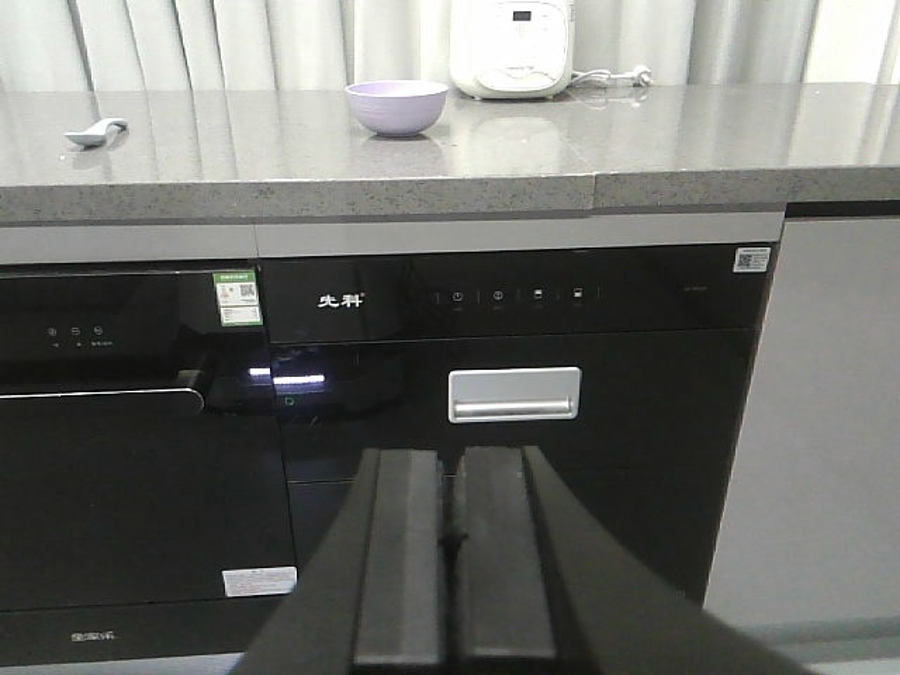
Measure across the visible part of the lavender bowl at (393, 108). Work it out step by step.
Real size ≈ 11.6 cm
Endpoints: (350, 108), (442, 108)
Size in pixels = 442 - 350 = 92 px
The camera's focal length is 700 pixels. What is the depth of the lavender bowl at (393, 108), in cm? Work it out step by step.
Distance from the camera = focal length * real size / size in pixels = 700 * 11.6 / 92 = 88.3 cm
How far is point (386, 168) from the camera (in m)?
0.766
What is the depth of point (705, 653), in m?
0.064
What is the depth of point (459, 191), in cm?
73.8
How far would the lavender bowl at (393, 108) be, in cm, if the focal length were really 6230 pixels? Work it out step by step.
Distance from the camera = focal length * real size / size in pixels = 6230 * 11.6 / 92 = 785.5 cm
